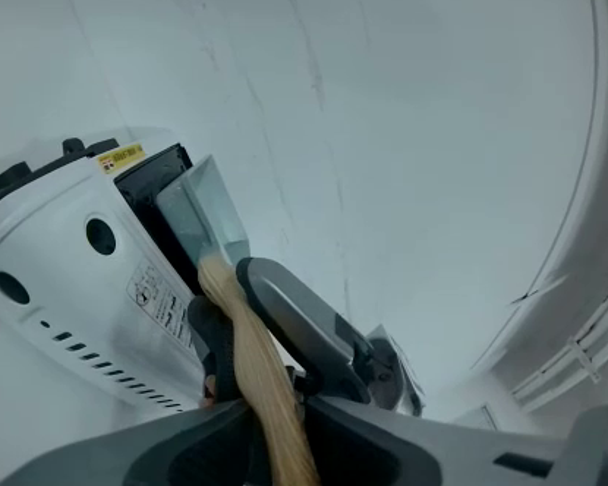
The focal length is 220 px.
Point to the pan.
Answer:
(197,205)

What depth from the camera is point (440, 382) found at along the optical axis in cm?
129.0

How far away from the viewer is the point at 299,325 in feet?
0.34

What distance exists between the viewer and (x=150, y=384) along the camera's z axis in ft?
0.38

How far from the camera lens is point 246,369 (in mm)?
87

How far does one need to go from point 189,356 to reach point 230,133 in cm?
35.2

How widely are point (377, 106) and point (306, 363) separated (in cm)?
45.1

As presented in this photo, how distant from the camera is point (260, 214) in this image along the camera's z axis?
438 millimetres

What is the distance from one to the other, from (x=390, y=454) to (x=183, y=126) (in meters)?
0.45

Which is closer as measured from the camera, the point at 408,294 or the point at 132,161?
the point at 132,161

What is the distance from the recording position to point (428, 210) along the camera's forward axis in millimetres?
533

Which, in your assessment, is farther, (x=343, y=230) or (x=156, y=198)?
(x=343, y=230)

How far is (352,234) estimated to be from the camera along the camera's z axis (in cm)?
51.5

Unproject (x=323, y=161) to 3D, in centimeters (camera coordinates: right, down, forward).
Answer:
(3.7, -15.3, 42.1)

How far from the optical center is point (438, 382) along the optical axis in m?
1.28

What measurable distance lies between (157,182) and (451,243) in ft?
2.35

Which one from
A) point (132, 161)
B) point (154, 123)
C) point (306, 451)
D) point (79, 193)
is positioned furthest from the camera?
point (154, 123)

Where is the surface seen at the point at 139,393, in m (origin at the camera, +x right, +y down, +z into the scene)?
(-0.130, 0.114, 0.119)
